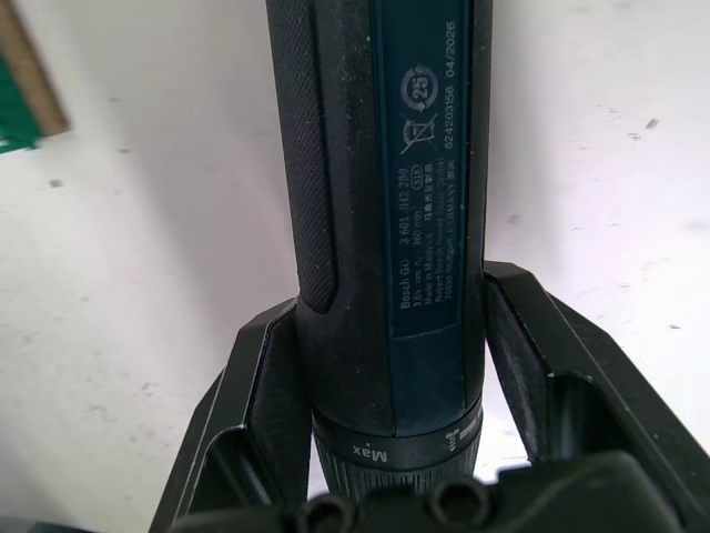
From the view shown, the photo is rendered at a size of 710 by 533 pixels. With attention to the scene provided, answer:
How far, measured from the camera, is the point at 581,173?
10.3 centimetres

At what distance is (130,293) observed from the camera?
16.5cm

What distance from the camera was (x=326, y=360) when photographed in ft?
0.259

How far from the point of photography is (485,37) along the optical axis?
64 millimetres

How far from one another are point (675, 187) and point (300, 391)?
3.78 inches

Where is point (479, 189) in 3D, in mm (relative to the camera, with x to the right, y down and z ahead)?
(20, -12, 70)

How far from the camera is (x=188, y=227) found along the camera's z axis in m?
0.142

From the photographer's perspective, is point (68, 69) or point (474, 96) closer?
point (474, 96)

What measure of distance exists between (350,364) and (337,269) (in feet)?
0.059

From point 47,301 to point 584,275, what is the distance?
0.205 m

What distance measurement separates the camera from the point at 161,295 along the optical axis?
160 mm

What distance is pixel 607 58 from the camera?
0.092 m

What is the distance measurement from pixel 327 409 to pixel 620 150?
0.286 ft

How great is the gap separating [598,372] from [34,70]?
0.161 meters

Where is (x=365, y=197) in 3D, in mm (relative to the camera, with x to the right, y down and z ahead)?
(2, -10, 64)

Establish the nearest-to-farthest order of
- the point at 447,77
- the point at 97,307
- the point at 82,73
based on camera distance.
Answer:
the point at 447,77
the point at 82,73
the point at 97,307

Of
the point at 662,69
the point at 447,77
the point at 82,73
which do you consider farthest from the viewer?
the point at 82,73

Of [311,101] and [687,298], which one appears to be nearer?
[311,101]

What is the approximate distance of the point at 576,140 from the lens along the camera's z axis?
0.331 feet

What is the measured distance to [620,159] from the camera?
100 mm

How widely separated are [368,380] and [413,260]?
24 mm

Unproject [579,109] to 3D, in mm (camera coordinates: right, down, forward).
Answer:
(51, -35, 98)

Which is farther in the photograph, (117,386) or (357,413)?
(117,386)
